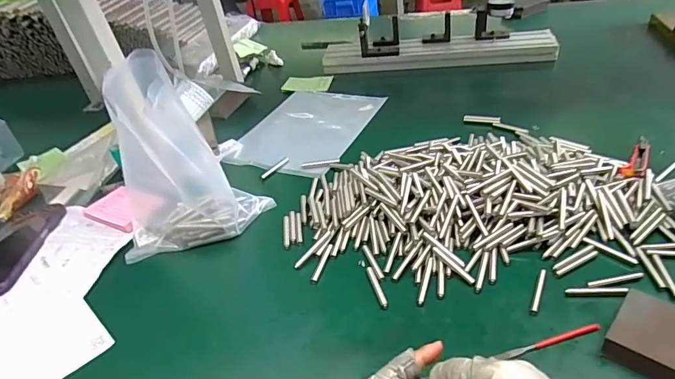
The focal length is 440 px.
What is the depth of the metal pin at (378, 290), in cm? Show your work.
Edge pixels: (368, 266), (386, 309)
Actual size ≈ 5.0 cm
Size in the image = √((386 - 368)² + (309 - 266)²) = 47 px
Distance = focal length · actual size / size in the image = 440 · 5.0 / 47 = 46.8 cm
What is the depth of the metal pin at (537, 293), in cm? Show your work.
Edge pixels: (544, 268), (532, 313)
Actual size ≈ 4.7 cm
Size in the image = √((544 - 532)² + (313 - 268)²) = 47 px
Distance = focal length · actual size / size in the image = 440 · 4.7 / 47 = 44.0 cm
